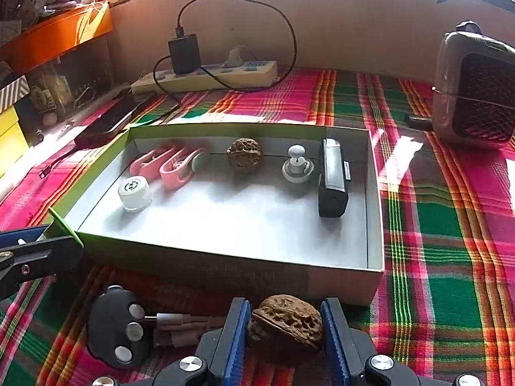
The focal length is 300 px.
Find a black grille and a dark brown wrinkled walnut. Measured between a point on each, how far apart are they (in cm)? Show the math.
Black grille: at (487, 79), depth ≈ 21.8 cm
Dark brown wrinkled walnut: at (285, 332), depth ≈ 10.3 cm
Offset across the image ≈ 28.7 cm
Depth offset = 21.8 - 10.3 = 11.5 cm
Straight-line distance = √(offset across the image² + depth offset²) = √(28.7² + 11.5²) = 30.9 cm
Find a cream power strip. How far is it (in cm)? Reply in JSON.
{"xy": [250, 74], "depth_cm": 39.7}
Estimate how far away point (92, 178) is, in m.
0.23
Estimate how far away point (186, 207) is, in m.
0.23
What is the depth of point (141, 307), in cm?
15.3
